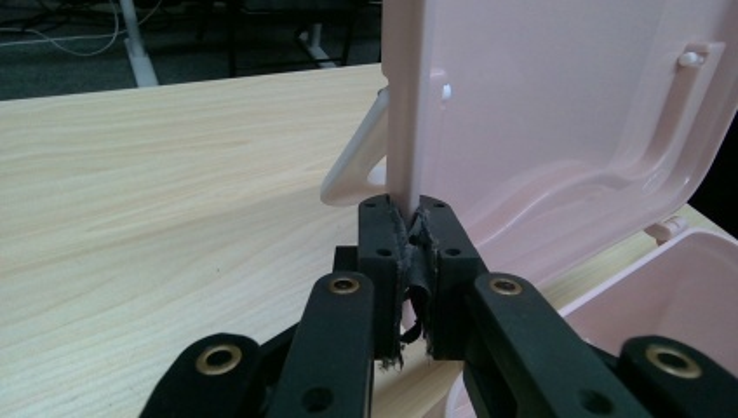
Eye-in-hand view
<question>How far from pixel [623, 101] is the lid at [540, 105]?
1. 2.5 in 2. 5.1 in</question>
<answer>1</answer>
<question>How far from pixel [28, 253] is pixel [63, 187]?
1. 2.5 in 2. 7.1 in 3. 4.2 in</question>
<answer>1</answer>
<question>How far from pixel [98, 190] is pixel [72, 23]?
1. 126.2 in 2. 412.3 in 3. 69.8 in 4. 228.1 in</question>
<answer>3</answer>
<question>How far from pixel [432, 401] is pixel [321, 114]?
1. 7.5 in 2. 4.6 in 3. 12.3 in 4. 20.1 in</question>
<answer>3</answer>
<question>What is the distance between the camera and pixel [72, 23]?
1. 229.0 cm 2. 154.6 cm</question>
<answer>2</answer>
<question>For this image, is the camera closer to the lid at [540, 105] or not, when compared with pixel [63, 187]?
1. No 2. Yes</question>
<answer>2</answer>
